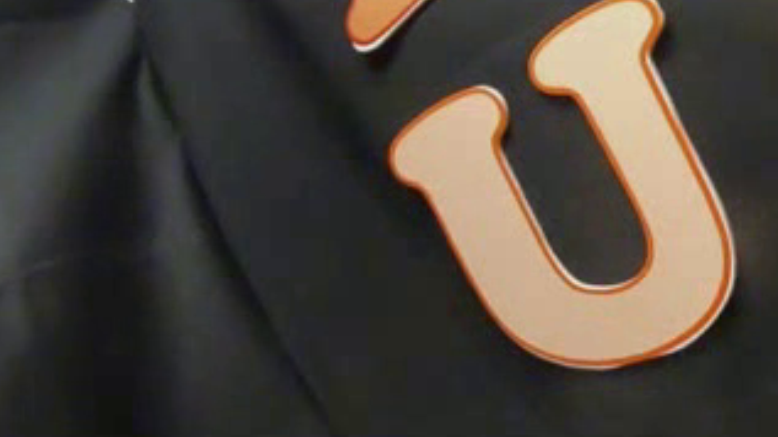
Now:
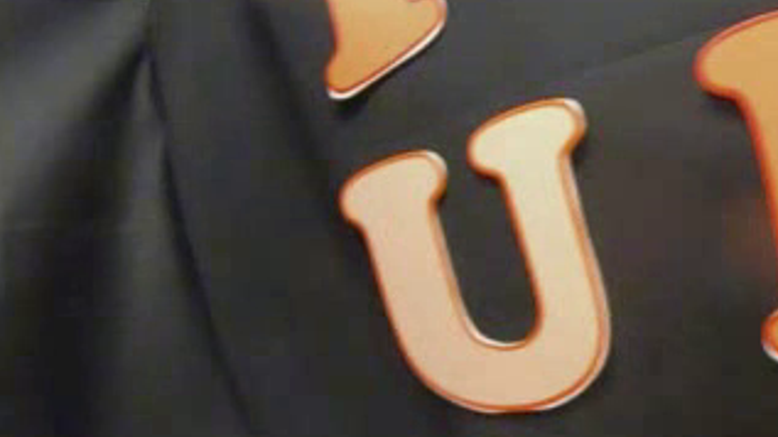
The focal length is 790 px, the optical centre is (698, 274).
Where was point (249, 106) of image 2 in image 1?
[267, 88]
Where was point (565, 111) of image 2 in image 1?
[638, 4]
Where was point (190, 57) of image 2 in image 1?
[191, 52]
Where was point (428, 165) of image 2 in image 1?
[484, 100]
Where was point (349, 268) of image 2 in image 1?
[414, 238]
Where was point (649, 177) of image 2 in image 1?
[752, 66]
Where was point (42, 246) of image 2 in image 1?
[65, 277]
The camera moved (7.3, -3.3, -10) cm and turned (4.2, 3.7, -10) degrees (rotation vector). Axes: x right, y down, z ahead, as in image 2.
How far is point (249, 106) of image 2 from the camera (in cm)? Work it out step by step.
Match in image 1: (267, 88)
Lens distortion: too large to triangulate
Depth by eye ≈ 88.0 cm
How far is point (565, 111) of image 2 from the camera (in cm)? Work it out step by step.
Match in image 1: (638, 4)
Lens distortion: too large to triangulate
Depth by eye ≈ 71.3 cm
